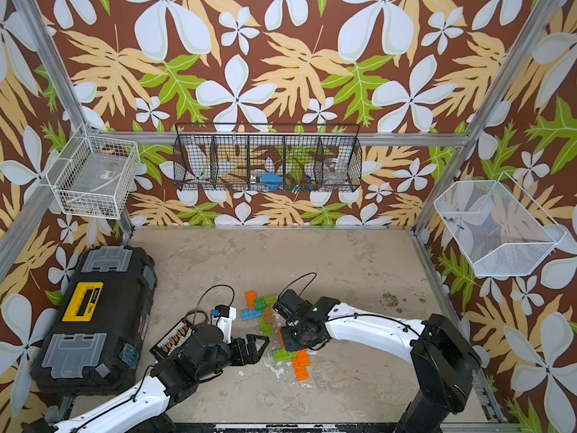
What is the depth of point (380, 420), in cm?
79.7
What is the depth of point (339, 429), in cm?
78.8
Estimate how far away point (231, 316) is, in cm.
74.1
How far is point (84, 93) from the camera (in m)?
0.861
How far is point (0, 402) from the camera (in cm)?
64.2
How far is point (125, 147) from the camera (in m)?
0.942
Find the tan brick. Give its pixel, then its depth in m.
(268, 319), 0.955 m
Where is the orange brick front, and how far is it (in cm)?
(251, 296), 101.1 cm
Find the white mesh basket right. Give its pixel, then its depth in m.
(487, 221), 0.894 m
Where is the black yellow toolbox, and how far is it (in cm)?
(103, 316), 79.3 cm
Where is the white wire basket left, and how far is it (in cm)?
(92, 177), 86.7 cm
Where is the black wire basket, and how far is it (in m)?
(310, 157), 0.993 m
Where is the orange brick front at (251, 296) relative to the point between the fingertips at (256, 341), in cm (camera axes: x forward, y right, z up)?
21.3, -1.9, 9.2
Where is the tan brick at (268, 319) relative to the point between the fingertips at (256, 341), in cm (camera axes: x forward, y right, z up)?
15.7, 3.7, 2.7
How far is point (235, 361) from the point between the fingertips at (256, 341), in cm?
10.2
